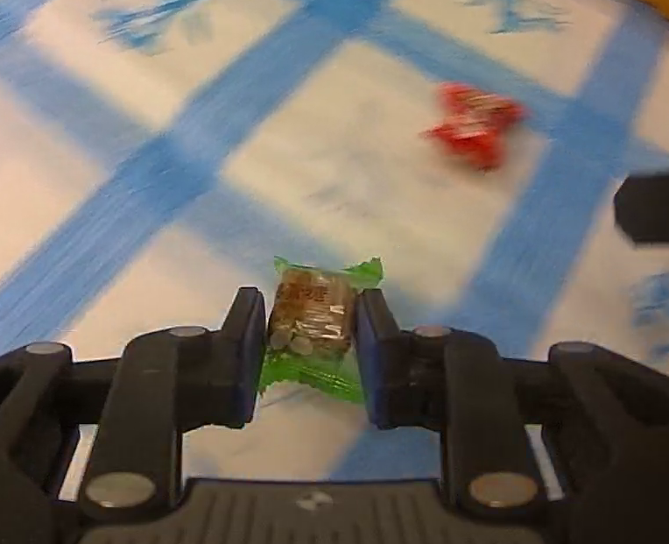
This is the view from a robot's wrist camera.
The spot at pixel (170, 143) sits 221 mm from the camera.
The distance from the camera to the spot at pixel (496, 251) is 208 mm.
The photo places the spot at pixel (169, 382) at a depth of 89 mm.
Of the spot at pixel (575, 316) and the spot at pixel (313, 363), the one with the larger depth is the spot at pixel (575, 316).
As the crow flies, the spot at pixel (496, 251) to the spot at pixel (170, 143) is 117 mm.
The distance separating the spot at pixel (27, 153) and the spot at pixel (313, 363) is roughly 136 mm.
